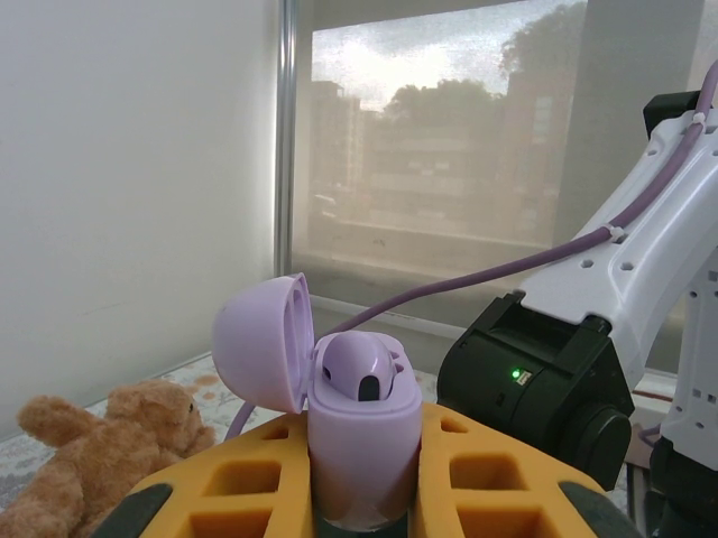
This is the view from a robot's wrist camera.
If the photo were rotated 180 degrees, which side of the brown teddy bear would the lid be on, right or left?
left
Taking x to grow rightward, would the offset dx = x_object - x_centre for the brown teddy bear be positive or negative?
negative
